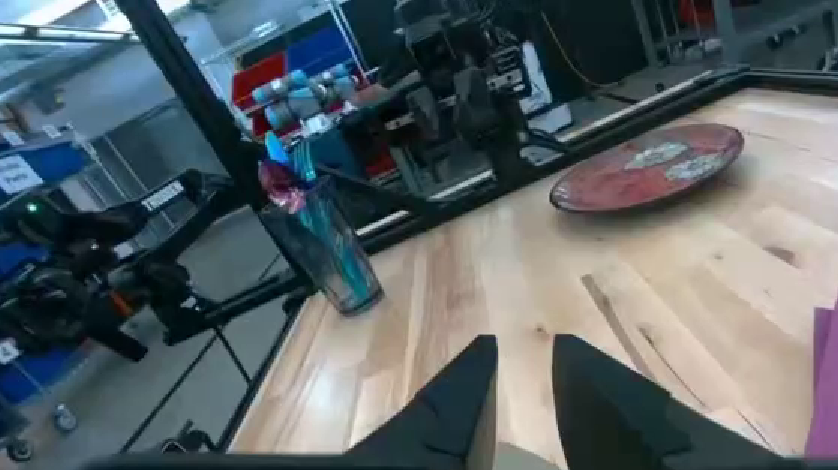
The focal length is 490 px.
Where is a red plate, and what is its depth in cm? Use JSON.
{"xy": [648, 169], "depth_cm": 57.3}
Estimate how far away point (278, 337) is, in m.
0.647
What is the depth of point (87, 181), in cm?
372.6
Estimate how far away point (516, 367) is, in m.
0.373
